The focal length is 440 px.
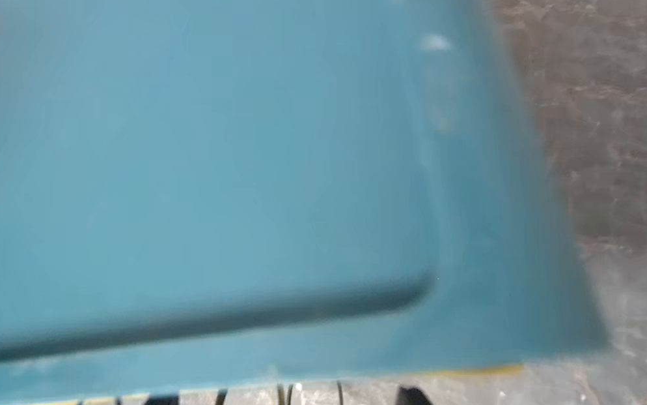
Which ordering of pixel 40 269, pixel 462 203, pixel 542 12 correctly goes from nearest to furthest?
1. pixel 462 203
2. pixel 40 269
3. pixel 542 12

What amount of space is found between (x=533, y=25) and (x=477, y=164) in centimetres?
28.5

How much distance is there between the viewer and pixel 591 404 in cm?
23.4

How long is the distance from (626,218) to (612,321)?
0.170 ft

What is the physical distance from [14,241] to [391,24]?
0.078m

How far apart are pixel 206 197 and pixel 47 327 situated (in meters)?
0.034

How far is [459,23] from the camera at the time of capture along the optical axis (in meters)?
0.061

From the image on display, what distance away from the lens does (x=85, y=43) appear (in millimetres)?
91

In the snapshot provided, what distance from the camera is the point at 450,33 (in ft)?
0.201

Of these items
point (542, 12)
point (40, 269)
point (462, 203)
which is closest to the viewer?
point (462, 203)

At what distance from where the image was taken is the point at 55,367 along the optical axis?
6.7 centimetres

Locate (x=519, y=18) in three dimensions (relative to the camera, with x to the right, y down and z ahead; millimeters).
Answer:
(131, -117, 296)

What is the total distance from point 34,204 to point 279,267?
5.4 centimetres

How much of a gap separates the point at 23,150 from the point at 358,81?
7.2 centimetres

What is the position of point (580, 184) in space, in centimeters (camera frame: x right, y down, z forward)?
(14.5, -1.1, 26.0)

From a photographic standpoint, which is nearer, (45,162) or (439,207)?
(439,207)

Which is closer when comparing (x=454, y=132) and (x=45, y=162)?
(x=454, y=132)

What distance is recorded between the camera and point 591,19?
0.924ft

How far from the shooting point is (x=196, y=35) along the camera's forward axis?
8.0cm

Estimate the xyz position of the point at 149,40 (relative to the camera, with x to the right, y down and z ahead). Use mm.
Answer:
(-36, -31, 84)

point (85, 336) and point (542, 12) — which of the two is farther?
point (542, 12)

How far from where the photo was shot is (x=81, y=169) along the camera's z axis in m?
0.080

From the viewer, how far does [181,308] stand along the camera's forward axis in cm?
6.6
